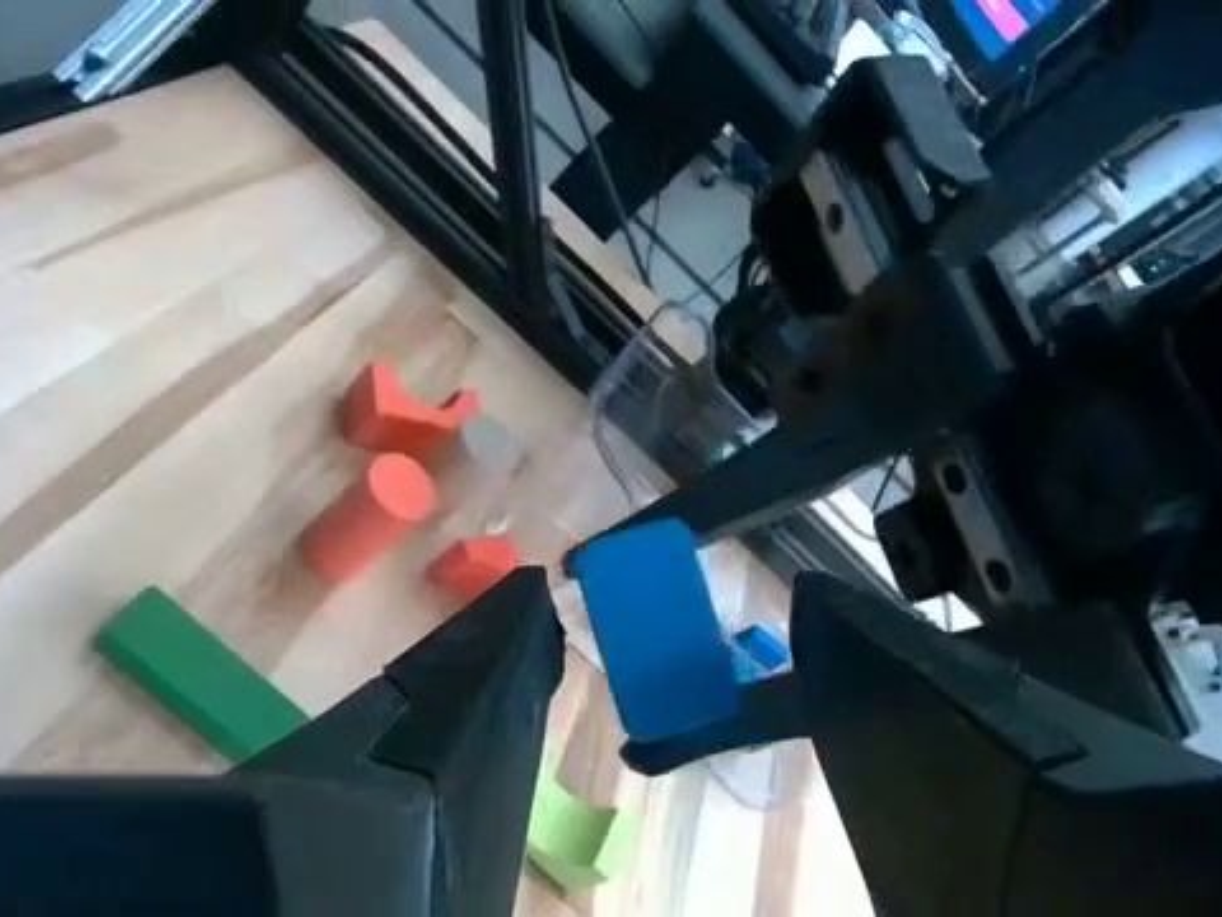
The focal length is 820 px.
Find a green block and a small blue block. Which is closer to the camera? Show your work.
Green block: at (156, 640), depth ≈ 27.5 cm
Small blue block: at (635, 569), depth ≈ 10.7 cm
Comparison: 10.7 < 27.5
Answer: small blue block
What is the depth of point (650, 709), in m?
0.109
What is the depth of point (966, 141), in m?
0.155
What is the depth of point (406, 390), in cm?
43.8
